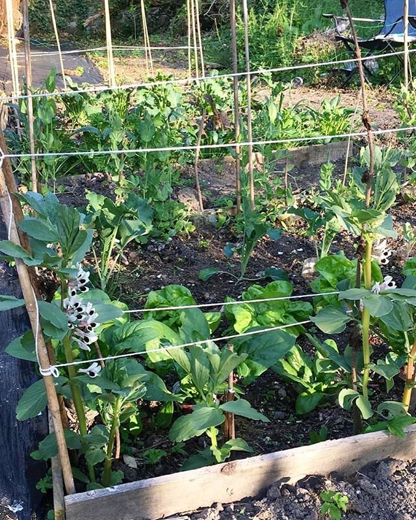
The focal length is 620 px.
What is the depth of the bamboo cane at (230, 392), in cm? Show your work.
Opposite edges: (229, 345), (229, 439)
Physical span ≈ 27.5 cm
Apparent span = 439 − 345 = 94 px
Distance from the camera = focal length × physical span / apparent span = 620 × 27.5 / 94 = 181.4 cm
